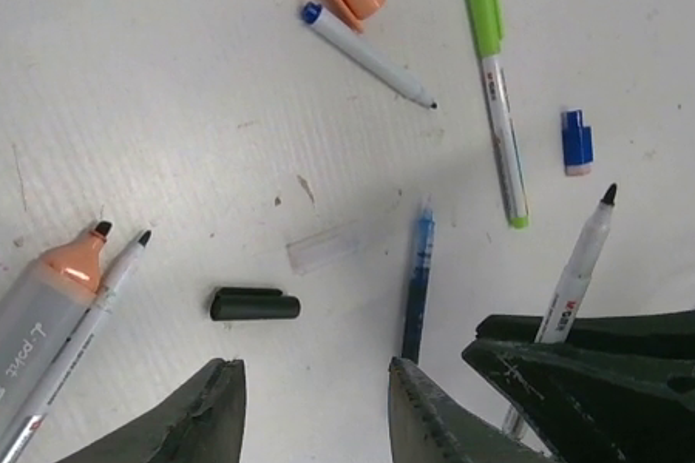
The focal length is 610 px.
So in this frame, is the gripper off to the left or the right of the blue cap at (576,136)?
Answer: left
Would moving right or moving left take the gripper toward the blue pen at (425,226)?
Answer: right
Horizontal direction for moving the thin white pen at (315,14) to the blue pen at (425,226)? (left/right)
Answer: right
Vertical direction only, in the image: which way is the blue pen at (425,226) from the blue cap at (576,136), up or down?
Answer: down
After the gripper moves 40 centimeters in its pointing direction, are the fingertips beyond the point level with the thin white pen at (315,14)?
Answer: Yes.
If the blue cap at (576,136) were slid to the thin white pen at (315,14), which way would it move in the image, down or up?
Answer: up
